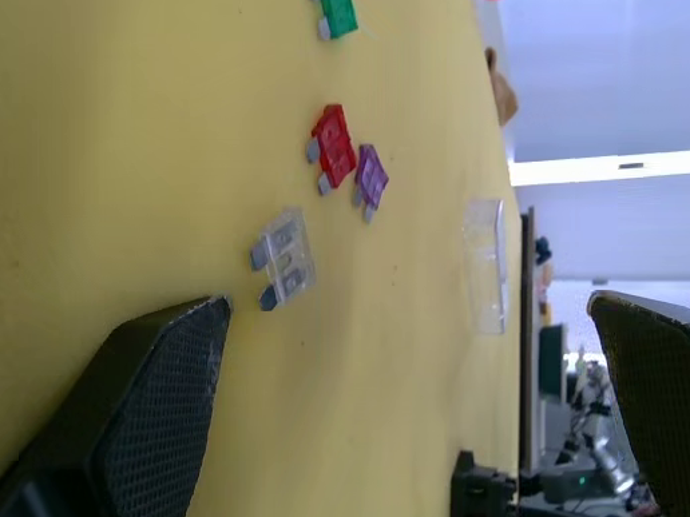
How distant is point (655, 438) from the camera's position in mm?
76

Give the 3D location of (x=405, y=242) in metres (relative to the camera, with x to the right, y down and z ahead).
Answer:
(0.025, -0.006, 0.217)

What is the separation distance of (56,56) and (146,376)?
0.044 meters

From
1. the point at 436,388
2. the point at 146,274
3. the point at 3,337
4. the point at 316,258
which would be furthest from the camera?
the point at 436,388

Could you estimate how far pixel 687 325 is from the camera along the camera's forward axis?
7.1 centimetres

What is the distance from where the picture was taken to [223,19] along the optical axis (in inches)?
4.23

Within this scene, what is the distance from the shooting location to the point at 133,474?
0.200 ft

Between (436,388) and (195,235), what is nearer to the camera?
(195,235)

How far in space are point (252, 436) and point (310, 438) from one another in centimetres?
2.8

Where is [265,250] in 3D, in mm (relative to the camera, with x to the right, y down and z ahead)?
(-17, -2, 113)

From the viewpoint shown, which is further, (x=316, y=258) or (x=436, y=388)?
(x=436, y=388)

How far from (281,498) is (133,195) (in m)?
0.074

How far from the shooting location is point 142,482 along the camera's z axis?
0.206ft

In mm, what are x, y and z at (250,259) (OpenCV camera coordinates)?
(-19, 0, 108)

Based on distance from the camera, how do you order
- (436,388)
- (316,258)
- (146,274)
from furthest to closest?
1. (436,388)
2. (316,258)
3. (146,274)

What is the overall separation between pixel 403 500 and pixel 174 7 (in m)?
0.182

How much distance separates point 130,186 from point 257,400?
5.1 cm

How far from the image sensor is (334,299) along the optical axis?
0.150 m

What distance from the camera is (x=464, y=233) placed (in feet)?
1.100

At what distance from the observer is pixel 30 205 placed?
0.220ft

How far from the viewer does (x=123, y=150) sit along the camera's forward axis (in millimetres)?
81

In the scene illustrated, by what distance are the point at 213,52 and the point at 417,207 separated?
147 millimetres

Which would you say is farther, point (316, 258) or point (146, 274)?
point (316, 258)
